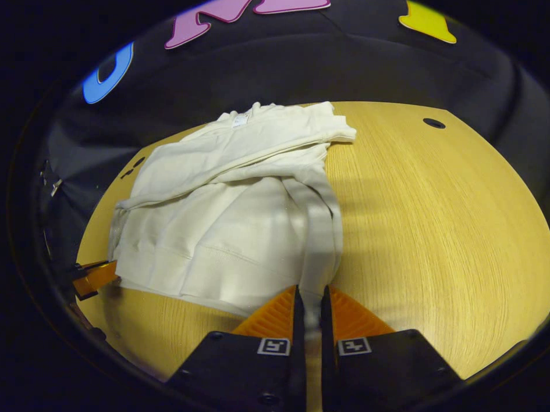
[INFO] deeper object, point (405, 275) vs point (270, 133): point (270, 133)
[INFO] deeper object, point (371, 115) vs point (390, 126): point (371, 115)
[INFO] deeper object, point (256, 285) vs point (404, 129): point (404, 129)
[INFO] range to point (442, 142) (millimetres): 230
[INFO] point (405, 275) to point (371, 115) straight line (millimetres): 387
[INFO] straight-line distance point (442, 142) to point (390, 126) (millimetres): 117
